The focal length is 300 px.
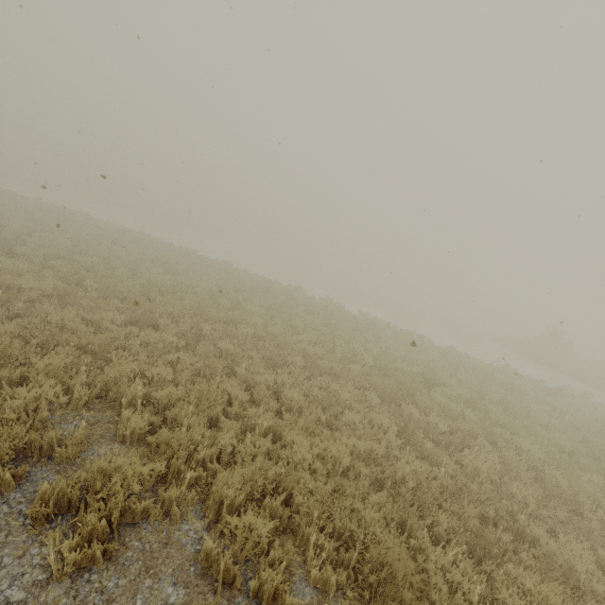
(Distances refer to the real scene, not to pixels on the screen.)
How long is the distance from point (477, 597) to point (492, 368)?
41.3ft

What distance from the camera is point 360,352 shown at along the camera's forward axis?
11.0 metres

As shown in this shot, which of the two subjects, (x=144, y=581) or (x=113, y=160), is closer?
(x=144, y=581)

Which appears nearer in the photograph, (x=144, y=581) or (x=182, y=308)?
(x=144, y=581)

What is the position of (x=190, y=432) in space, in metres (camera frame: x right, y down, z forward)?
(-1.75, 2.03, 4.73)

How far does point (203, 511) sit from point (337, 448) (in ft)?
7.83

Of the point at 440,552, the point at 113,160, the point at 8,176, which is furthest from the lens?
the point at 113,160

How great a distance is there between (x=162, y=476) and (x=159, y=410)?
5.50 feet

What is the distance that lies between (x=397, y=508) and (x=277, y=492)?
72.0 inches

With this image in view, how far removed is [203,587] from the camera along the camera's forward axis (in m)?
3.07

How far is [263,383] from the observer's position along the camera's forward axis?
723 cm

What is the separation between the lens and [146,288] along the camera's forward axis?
10852 millimetres

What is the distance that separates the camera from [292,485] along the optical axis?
4.39m

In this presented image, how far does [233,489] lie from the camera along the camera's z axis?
395cm

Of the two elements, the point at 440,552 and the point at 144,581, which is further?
the point at 440,552

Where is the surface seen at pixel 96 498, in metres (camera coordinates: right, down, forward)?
(-2.19, 2.09, 3.23)

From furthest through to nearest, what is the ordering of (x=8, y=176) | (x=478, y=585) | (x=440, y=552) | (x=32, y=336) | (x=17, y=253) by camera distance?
(x=8, y=176) > (x=17, y=253) > (x=32, y=336) > (x=440, y=552) > (x=478, y=585)

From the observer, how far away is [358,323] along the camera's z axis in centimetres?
1480

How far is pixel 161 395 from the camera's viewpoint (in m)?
5.57

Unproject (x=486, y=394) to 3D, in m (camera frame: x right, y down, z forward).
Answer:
(6.58, 3.30, 10.82)

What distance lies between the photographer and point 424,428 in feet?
23.9

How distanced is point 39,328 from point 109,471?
4.48m

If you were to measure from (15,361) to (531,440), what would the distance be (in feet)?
39.4
